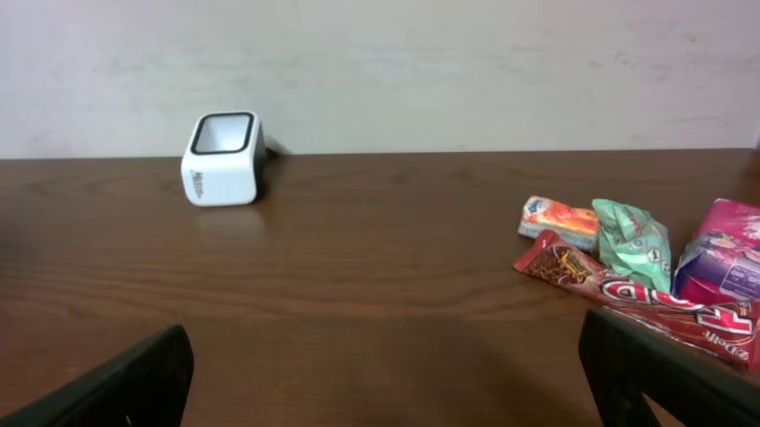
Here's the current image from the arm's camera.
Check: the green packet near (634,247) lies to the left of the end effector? no
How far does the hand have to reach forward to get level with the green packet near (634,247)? The green packet near (634,247) lies ahead of the gripper tips, along the gripper axis, by 22.1 centimeters.
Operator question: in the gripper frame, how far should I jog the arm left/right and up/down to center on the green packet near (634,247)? In the end effector's frame, pointing the fingers straight at the green packet near (634,247) calls for a shift of 22.4 centimeters right and 9.6 centimeters down.
